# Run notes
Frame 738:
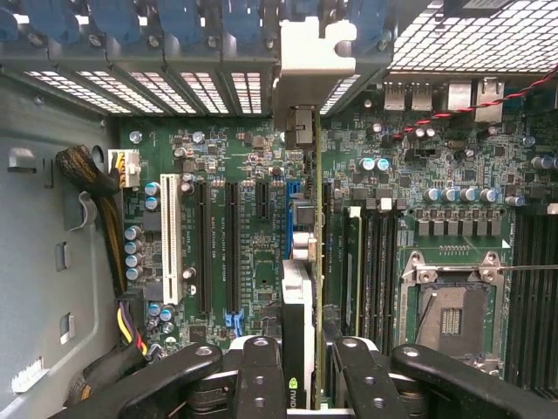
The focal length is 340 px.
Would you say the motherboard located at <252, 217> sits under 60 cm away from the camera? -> yes
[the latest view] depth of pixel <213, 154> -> Pixel <213, 154> sits about 23.3 cm away.
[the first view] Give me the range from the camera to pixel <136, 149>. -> Approximately 23.0 cm.
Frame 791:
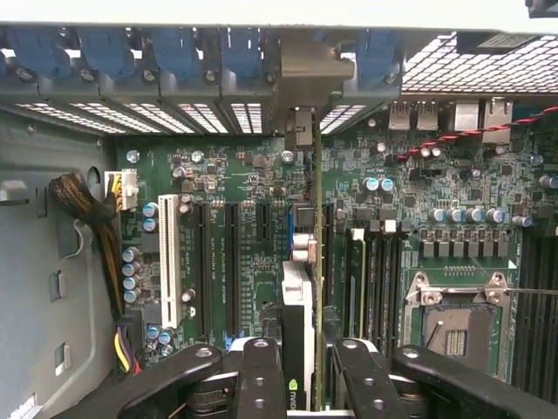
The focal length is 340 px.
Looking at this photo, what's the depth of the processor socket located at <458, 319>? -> I'd say 24.0 cm.
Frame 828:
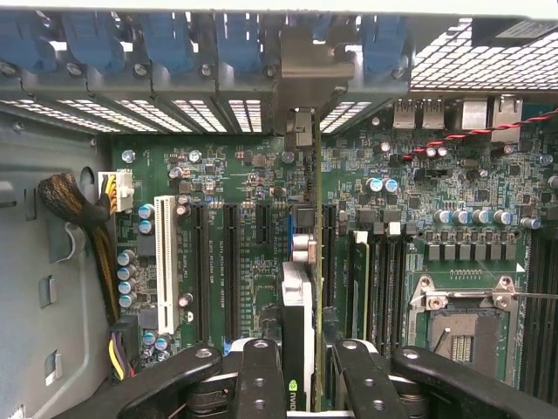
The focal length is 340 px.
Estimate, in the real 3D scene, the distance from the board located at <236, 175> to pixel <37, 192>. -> Approximately 10.6 cm.
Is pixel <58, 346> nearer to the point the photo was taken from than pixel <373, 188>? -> yes
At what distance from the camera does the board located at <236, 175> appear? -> The board located at <236, 175> sits about 22.0 cm away.
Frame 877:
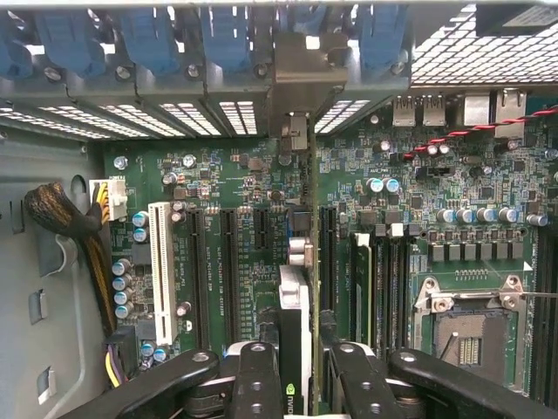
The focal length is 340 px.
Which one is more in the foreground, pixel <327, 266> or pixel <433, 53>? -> Pixel <433, 53>, it seems.
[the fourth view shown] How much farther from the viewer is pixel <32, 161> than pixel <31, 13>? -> Pixel <32, 161> is farther by 6.8 cm.
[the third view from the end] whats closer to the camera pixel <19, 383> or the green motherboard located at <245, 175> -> The closer one is pixel <19, 383>.
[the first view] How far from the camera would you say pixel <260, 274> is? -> I'd say 24.2 cm.
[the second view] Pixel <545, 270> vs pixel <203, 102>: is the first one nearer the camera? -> no
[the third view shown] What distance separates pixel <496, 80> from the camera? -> It's roughly 16.8 cm from the lens.
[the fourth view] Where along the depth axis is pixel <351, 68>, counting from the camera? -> Maybe 10.3 cm.
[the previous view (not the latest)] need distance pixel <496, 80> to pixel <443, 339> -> Straight line: 15.6 cm.
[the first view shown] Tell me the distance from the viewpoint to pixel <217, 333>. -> Pixel <217, 333> sits about 24.5 cm away.
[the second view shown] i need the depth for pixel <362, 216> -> 22.8 cm from the camera.
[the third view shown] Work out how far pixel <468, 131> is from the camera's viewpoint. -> 19.7 cm, roughly.
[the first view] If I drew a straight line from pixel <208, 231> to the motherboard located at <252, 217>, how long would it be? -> It's about 3.1 cm.
